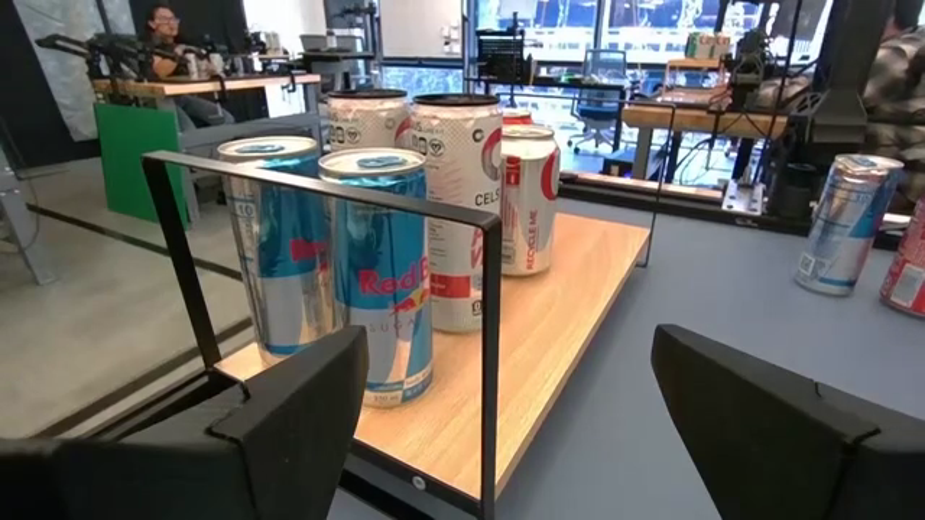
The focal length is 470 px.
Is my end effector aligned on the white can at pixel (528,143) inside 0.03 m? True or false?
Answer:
False
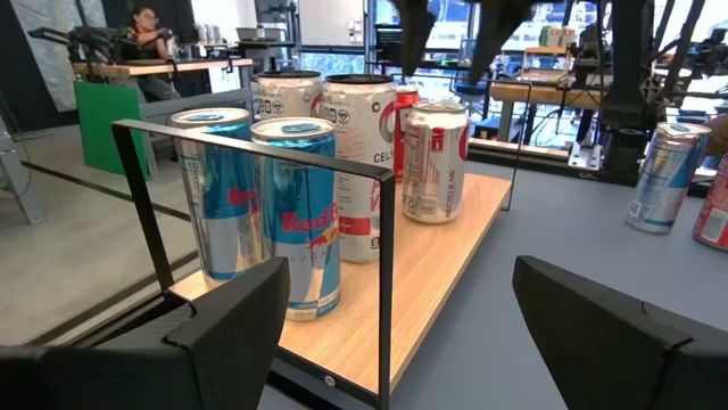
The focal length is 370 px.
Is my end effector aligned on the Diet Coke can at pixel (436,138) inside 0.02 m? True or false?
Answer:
False
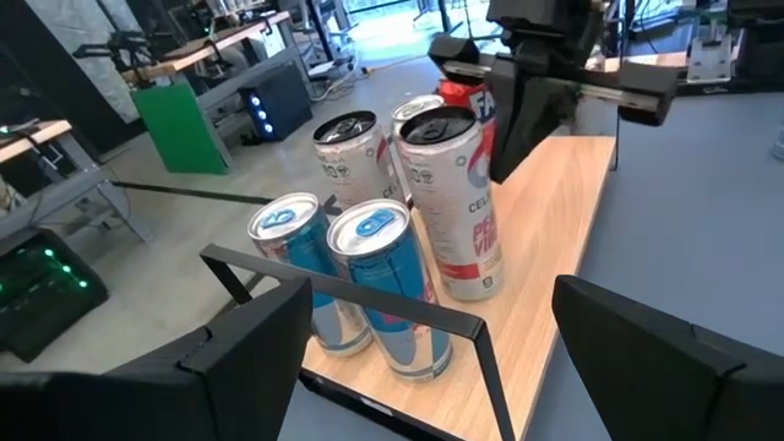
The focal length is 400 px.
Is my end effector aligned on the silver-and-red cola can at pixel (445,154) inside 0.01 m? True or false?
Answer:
False
